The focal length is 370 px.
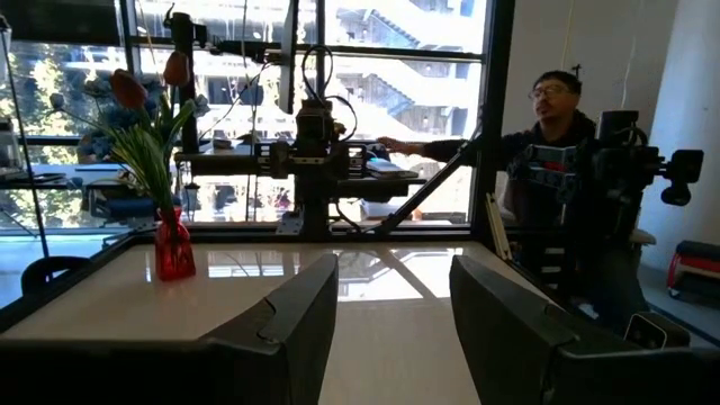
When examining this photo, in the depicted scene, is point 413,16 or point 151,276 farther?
point 413,16

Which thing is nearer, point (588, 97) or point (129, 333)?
point (129, 333)

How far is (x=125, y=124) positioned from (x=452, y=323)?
0.522 metres

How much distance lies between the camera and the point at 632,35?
3.073 meters

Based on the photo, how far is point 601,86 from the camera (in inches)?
124.82

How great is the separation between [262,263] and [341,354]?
29.7 centimetres

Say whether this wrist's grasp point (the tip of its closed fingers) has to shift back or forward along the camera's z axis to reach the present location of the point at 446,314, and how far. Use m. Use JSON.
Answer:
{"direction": "forward", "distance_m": 0.400}

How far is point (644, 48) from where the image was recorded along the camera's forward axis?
121.47 inches

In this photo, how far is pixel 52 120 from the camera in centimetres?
264.2

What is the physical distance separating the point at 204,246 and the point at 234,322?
727 mm

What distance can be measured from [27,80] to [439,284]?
3.343m

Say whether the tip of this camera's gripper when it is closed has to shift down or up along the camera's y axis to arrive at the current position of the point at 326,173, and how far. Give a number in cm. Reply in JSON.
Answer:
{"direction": "up", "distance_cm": 7.3}

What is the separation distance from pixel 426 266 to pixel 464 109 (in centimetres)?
287.0

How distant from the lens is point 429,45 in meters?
3.068

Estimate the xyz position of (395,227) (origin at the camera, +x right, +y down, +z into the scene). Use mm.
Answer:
(74, 48, 837)

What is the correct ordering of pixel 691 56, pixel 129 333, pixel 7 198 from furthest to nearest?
pixel 691 56 → pixel 7 198 → pixel 129 333

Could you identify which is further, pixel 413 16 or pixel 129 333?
pixel 413 16

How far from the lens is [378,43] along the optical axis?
303.6 cm

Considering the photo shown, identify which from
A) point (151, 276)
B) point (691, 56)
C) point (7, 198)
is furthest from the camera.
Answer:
point (691, 56)

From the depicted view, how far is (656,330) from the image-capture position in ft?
1.284

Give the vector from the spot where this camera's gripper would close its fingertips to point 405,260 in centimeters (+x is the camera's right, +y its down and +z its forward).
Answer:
(7.1, 8.4, 59.2)

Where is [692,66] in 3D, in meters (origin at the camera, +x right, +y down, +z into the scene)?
(2.632, -1.119, 2.886)

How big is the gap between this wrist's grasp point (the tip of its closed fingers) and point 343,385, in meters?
0.303

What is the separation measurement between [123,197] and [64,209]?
440 millimetres

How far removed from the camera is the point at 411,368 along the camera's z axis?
39.5 centimetres

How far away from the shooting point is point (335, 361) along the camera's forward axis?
40.2 centimetres

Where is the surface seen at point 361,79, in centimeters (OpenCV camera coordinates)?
(-1.4, -110.1, 314.2)
